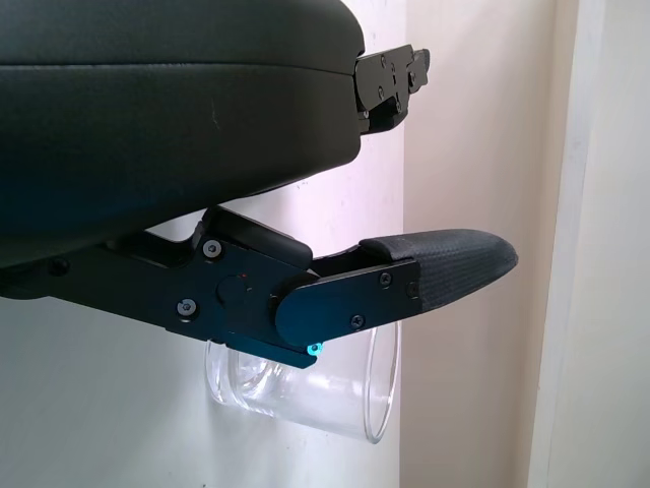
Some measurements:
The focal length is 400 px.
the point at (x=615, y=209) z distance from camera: 0.488 m
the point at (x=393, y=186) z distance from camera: 0.472 m
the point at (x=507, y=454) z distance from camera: 0.585 m
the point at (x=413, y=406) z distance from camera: 0.614 m
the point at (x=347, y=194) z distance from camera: 0.324 m
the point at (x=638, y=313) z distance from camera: 0.504 m
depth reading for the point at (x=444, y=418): 0.603 m
